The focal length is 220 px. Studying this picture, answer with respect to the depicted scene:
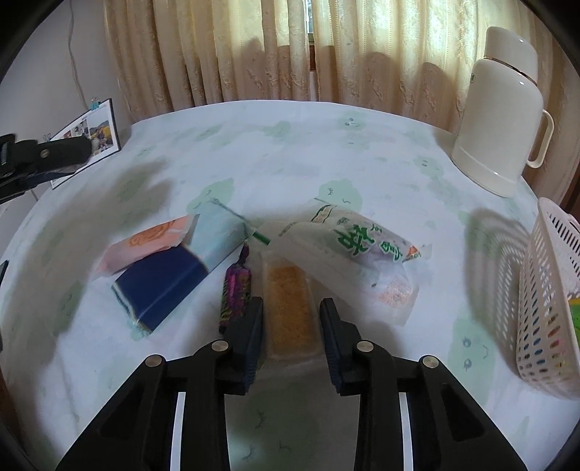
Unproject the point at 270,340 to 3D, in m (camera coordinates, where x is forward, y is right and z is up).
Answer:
(0.100, -0.010, -0.046)

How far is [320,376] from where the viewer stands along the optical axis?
0.102m

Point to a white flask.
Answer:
[504,120]

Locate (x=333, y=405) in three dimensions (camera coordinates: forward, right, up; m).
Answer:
(0.091, 0.022, -0.081)

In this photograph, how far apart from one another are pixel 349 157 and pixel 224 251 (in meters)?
0.184

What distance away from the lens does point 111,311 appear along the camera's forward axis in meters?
0.127

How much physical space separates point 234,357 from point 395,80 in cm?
86.5

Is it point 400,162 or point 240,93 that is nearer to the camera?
point 400,162

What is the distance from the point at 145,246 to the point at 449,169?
13.92 inches

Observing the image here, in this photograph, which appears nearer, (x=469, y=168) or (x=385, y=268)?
(x=385, y=268)

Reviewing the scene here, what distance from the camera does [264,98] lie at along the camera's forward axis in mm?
742

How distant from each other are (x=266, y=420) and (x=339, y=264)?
0.095 metres

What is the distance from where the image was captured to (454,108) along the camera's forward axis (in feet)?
1.669

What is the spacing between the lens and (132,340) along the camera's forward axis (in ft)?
0.375

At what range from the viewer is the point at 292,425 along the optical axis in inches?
3.35

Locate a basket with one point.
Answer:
(544,308)

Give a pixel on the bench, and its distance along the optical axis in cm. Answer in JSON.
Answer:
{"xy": [326, 145], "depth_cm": 26.6}

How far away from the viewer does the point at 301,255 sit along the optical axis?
132mm

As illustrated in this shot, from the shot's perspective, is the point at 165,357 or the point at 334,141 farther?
the point at 334,141

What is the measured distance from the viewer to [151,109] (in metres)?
0.821
